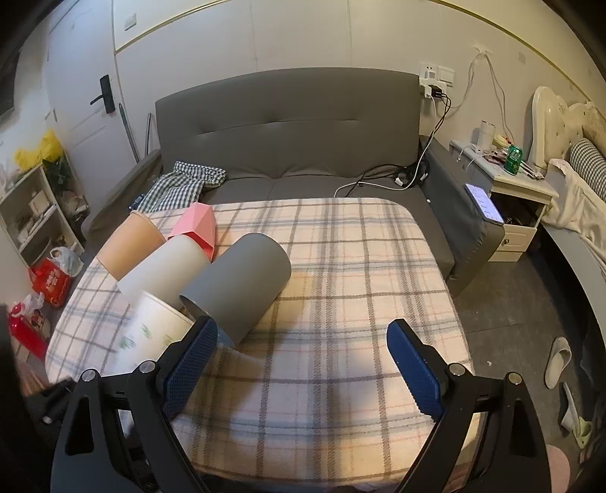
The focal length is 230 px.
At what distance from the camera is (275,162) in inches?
34.90

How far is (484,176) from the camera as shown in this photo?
653mm

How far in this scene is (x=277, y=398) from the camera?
17.3 centimetres

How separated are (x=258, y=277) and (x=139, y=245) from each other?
0.586ft

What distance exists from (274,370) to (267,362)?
0.010 metres

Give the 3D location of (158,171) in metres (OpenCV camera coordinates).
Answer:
(-0.705, -0.405, 0.932)

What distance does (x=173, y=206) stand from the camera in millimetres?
730

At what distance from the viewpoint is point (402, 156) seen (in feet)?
2.646

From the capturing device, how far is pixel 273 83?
2.289 ft

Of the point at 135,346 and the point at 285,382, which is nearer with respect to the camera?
the point at 135,346

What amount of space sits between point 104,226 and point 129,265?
0.695 metres

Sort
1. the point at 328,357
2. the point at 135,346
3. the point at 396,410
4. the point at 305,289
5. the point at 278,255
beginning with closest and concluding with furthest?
the point at 135,346
the point at 396,410
the point at 328,357
the point at 278,255
the point at 305,289

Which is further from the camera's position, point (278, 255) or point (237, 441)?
point (278, 255)

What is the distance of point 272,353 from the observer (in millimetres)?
206

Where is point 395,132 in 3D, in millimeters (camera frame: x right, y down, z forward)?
(351, -467, 756)

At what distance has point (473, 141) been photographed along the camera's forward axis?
813 millimetres

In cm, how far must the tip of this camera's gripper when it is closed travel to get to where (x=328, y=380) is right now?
9.3

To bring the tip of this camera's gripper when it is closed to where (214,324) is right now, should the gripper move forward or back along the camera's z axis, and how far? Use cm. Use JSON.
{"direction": "back", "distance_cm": 1.9}

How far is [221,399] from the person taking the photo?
0.171 meters

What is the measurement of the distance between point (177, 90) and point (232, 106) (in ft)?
1.196

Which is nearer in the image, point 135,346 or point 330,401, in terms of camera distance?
point 135,346

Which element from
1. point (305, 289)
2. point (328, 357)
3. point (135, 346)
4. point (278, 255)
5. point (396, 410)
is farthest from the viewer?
point (305, 289)

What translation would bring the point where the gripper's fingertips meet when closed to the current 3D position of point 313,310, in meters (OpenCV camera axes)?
(0.009, 0.021, 0.109)

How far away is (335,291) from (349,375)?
0.096 m

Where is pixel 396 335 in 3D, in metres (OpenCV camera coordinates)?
(0.044, 0.038, 0.100)

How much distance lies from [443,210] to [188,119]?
105.7cm

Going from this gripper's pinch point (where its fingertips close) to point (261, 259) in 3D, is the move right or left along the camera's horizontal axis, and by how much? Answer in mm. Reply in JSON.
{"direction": "left", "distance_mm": 39}
